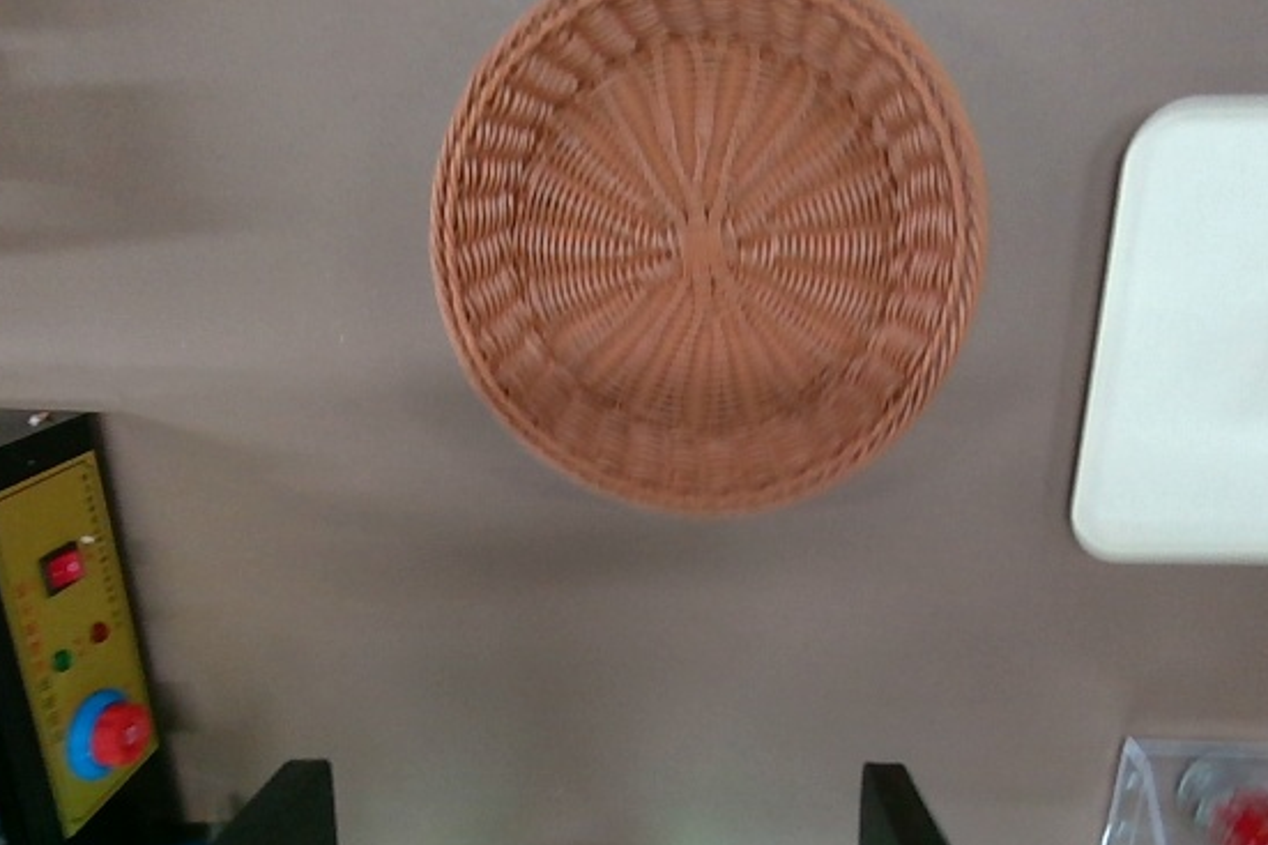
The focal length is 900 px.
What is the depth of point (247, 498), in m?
0.597
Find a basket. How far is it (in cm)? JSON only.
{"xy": [707, 233], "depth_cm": 50.6}
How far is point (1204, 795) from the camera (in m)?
0.609
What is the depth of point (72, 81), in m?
0.513
